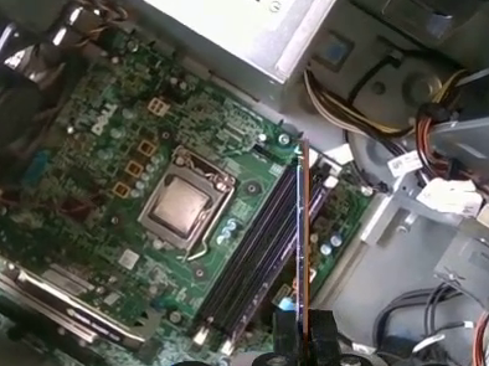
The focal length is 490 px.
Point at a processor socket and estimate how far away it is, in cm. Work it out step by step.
Position in the image: (190, 197)
Edge pixels: (165, 240), (208, 163)
Size in pixels = √((208 − 165)² + (240 − 163)²) = 88 px
True size ≈ 6.6 cm
Depth = focal length × true size ÷ size in pixels = 490 × 6.6 ÷ 88 = 36.8 cm
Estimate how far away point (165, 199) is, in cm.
36.4
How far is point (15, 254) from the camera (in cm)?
30.9
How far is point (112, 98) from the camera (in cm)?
36.7
